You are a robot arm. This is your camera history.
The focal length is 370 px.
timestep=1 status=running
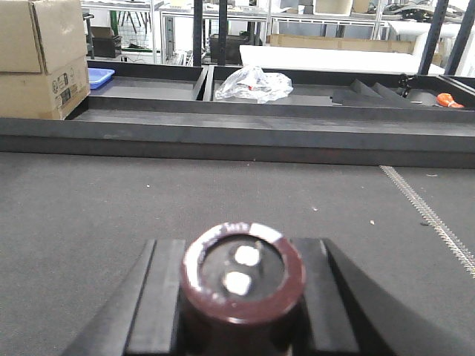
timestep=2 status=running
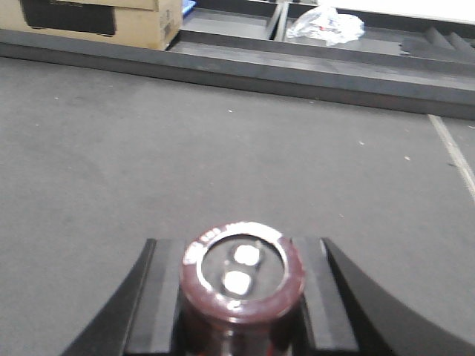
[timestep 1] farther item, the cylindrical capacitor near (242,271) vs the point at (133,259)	the point at (133,259)
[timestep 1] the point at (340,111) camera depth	1065 mm
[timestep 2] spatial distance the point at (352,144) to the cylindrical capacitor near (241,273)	765 mm
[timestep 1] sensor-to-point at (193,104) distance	1027 mm
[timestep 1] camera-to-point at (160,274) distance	94 mm
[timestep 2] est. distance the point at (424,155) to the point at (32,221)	757 mm
